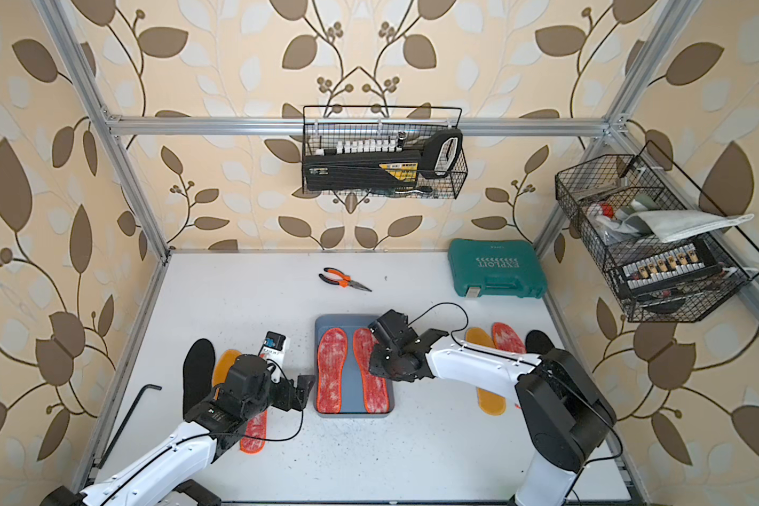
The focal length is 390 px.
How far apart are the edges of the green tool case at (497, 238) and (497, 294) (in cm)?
17.8
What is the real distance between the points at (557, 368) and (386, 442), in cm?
46.2
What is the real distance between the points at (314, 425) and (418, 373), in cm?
31.2
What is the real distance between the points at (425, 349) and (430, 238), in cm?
63.8
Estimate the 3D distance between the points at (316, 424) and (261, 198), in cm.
62.8
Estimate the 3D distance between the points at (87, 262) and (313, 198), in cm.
58.8
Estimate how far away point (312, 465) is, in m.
0.837
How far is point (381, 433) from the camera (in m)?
0.880
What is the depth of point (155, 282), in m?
1.223
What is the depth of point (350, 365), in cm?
97.0
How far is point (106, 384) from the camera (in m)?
0.978
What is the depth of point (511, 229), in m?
1.203
